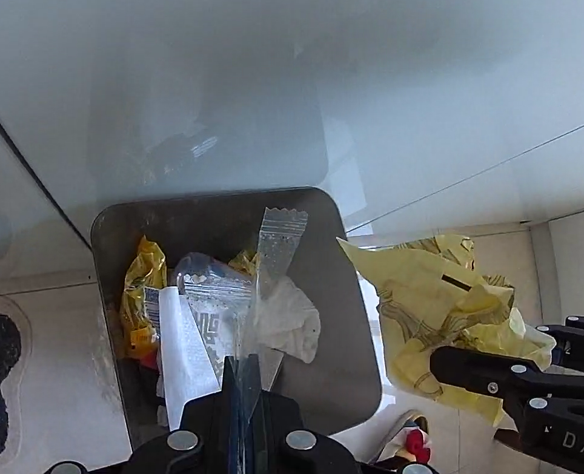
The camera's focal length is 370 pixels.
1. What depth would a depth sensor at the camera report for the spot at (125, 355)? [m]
0.260 meters.
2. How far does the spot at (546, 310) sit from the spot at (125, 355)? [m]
1.191 meters.
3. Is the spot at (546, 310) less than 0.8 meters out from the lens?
No.
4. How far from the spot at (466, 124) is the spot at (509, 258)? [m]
0.911 meters.
